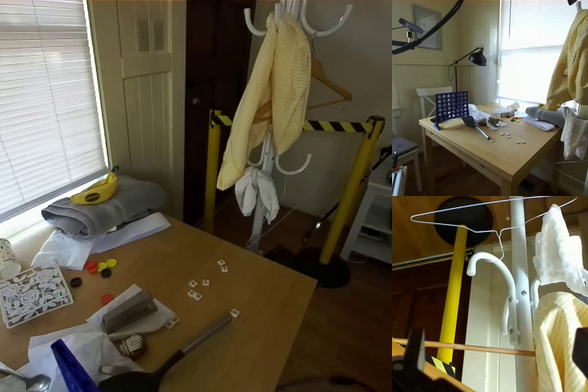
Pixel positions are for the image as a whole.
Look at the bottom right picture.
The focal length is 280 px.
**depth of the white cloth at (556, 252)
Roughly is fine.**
63 cm

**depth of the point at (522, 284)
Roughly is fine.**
64 cm

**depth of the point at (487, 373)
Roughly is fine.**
125 cm

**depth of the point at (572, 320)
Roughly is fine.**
48 cm

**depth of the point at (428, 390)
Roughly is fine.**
9 cm

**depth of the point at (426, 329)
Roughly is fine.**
155 cm

